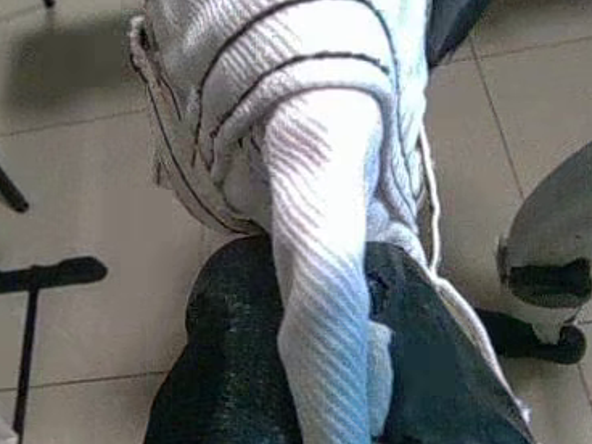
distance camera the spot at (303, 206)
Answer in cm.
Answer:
6.3 cm
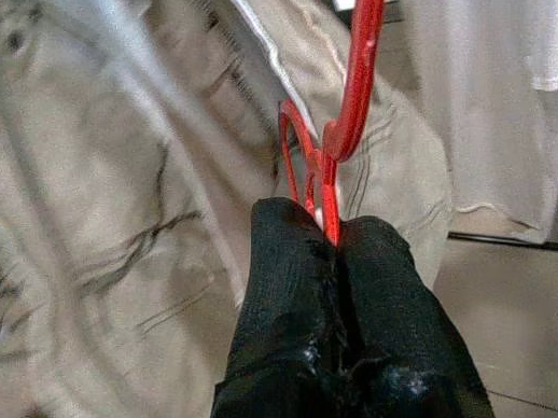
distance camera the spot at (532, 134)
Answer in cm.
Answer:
65.2 cm
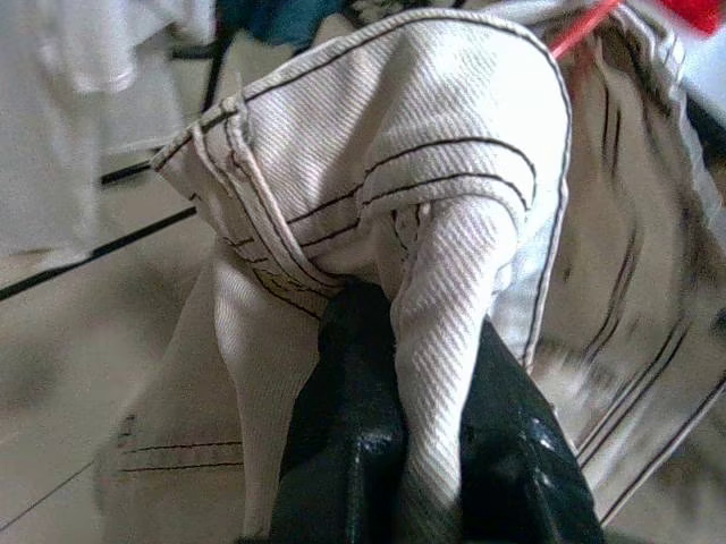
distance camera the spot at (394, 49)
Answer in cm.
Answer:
7.9 cm
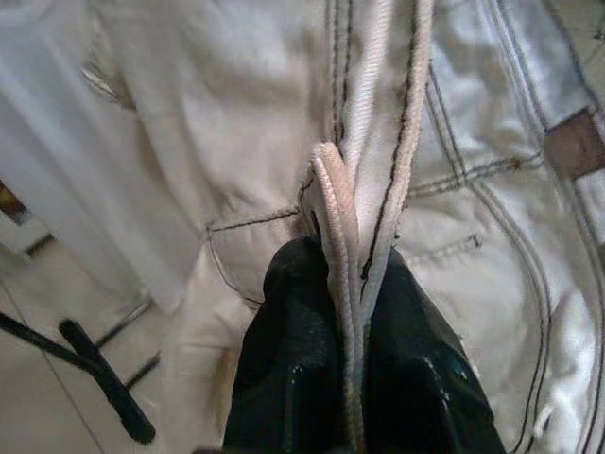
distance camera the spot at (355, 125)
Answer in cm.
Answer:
7.2 cm
